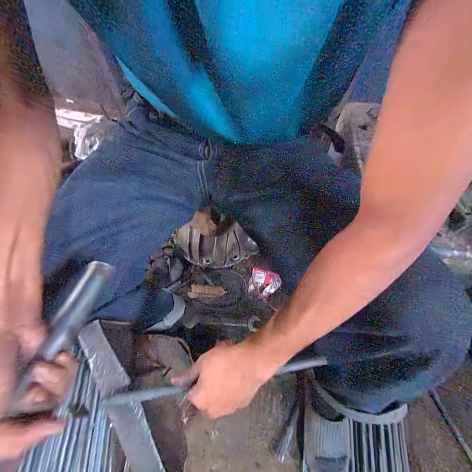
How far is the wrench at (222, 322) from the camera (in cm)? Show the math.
Edges: (182, 322), (260, 324)
Real span parallel to the image plane: about 24.7 cm
Apparent span = sqrt((260 - 182)^2 + (324 - 322)^2) = 78 px
Focal length: about 240 px
Depth = focal length * real span / apparent span = 240 * 24.7 / 78 = 76.0 cm
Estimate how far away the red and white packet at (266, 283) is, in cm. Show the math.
Edges: (249, 280), (280, 287)
Real span parallel to the image plane: about 11.0 cm
Apparent span = sqrt((280 - 249)^2 + (287 - 280)^2) = 32 px
Depth = focal length * real span / apparent span = 240 * 11.0 / 32 = 82.5 cm
